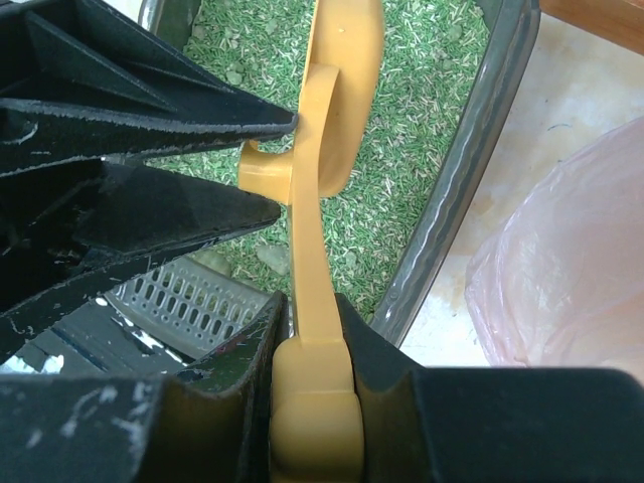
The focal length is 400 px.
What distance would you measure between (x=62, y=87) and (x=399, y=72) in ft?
0.83

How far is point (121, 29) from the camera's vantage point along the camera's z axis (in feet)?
0.41

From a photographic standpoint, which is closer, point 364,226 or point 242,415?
point 242,415

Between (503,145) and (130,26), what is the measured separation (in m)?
0.29

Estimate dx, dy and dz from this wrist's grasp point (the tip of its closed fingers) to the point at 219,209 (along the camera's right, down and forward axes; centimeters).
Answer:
(-3.6, -3.4, 0.3)

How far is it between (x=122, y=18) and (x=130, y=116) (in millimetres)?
47

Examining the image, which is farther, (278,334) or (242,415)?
(278,334)

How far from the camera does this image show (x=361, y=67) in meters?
0.15

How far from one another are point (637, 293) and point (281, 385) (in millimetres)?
159

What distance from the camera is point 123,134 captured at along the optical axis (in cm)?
10.3

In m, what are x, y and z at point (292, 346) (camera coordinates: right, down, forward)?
(-0.006, 0.022, 0.084)

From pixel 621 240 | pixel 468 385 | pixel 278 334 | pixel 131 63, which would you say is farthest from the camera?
pixel 621 240

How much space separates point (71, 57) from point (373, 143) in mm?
221

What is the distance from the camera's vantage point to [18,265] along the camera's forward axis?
0.12 meters

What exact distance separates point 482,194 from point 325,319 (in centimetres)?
28.2

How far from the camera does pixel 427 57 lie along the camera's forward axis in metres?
0.31

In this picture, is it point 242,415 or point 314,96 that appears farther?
point 314,96

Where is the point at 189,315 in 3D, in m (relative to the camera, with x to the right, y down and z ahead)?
(-0.103, 0.055, 0.305)

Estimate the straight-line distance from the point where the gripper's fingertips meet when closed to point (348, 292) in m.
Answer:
0.18

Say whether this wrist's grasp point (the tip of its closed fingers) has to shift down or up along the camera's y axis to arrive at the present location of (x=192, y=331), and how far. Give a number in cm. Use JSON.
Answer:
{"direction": "down", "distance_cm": 4.7}

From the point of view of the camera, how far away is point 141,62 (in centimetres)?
13.1

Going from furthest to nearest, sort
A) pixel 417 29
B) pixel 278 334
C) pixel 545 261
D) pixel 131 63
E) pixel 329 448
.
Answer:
pixel 417 29 → pixel 545 261 → pixel 131 63 → pixel 278 334 → pixel 329 448

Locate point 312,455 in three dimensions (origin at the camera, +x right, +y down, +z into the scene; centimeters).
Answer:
(-0.2, 3.7, 6.9)

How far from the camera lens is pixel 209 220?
0.15 m

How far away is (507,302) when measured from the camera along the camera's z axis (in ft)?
0.74

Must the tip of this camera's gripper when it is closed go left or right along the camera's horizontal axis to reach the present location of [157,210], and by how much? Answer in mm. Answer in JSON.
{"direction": "left", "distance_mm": 57}

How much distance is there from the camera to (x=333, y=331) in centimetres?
8.8
